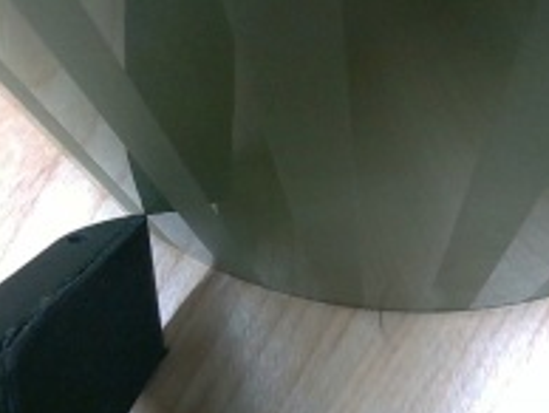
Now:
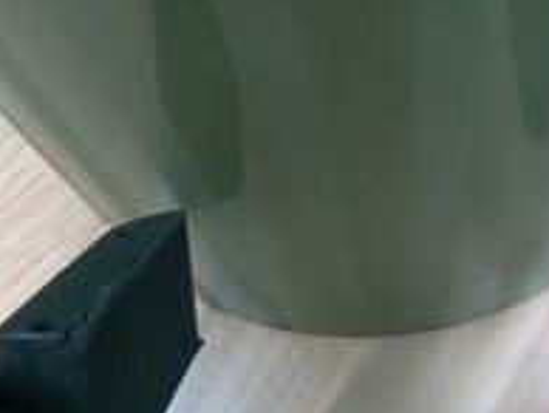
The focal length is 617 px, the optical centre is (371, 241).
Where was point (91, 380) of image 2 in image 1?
on the gripper
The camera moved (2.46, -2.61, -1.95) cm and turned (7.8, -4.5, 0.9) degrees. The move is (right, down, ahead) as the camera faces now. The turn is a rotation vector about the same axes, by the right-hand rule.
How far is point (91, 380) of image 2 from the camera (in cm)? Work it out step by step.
Match in image 1: it moves with the camera, so can't triangulate
Depth ≈ 6.7 cm
